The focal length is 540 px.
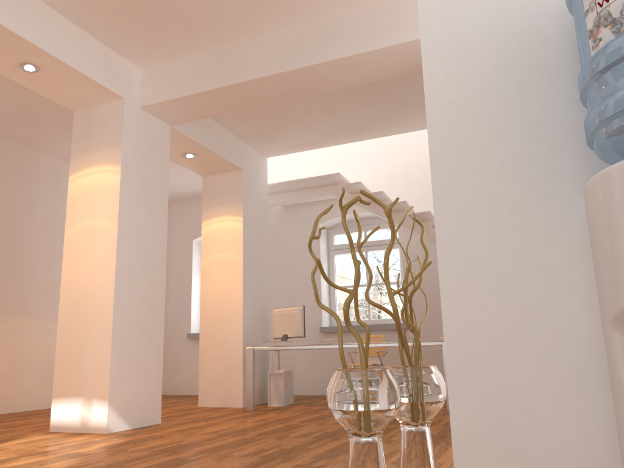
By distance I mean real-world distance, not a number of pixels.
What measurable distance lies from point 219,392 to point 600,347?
591 cm

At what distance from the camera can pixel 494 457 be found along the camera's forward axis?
4.18ft

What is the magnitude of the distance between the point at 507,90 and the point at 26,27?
4.01 m

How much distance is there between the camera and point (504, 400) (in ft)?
4.23

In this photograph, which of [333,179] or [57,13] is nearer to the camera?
[57,13]

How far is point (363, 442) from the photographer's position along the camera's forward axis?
1417 millimetres

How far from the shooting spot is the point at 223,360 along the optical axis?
6.67 meters

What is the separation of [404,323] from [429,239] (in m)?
5.86

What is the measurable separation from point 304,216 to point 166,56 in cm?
410

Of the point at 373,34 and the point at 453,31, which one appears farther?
the point at 373,34

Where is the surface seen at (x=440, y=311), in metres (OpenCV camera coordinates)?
(1.82, 1.10, 7.65)

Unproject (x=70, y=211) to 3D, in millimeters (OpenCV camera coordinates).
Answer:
(-2272, -215, 5081)

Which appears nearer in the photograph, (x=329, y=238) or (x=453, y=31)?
(x=453, y=31)

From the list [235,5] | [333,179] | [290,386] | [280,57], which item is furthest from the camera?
[333,179]

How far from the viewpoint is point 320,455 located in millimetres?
3215

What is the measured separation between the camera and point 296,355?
837cm

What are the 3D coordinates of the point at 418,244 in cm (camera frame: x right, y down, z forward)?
(157, 16, 795)

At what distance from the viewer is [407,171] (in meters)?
8.24

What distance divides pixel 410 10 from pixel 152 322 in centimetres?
358

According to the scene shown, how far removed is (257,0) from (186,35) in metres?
0.81

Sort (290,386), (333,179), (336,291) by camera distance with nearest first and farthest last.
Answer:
(290,386) → (333,179) → (336,291)

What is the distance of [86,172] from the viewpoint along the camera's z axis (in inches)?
201

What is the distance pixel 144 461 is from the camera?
10.4ft
